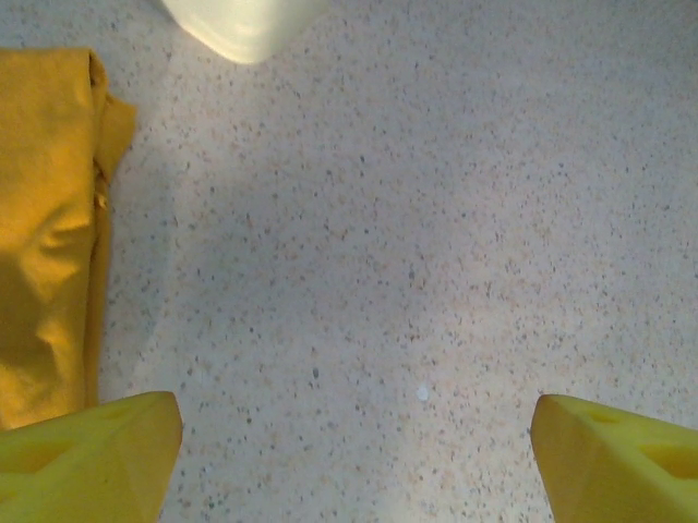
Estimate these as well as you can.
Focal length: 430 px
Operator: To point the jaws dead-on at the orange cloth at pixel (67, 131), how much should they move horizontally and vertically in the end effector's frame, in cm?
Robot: It's 13.8 centimetres to the left and 3.7 centimetres up in the gripper's frame.
